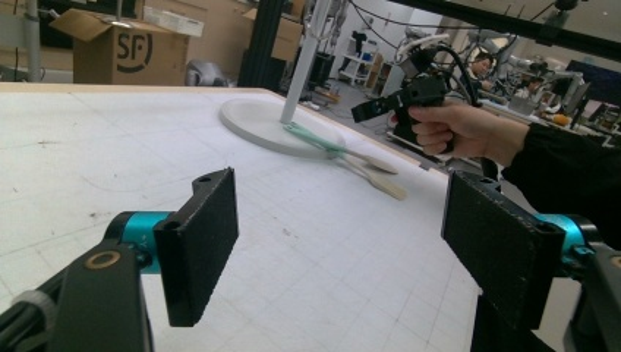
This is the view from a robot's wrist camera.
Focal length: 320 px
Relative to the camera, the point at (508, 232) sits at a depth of 0.076 m.
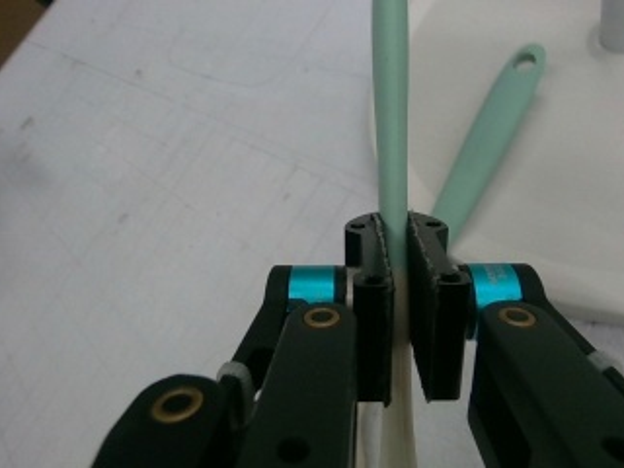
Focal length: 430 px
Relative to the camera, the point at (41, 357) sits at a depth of 0.263 m.
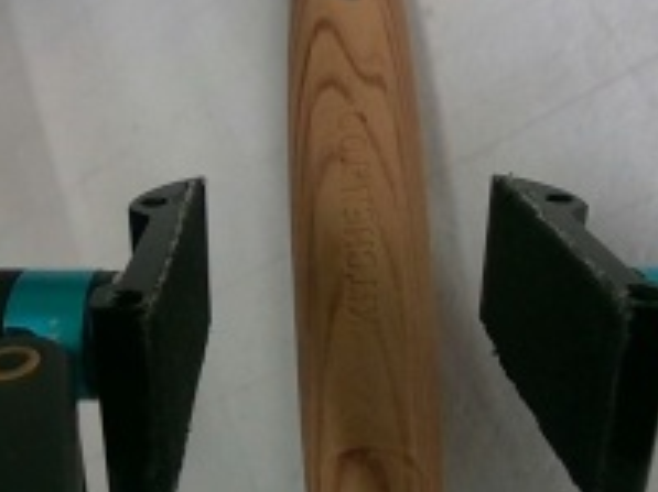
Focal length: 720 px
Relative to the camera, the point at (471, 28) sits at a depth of 0.132 m.
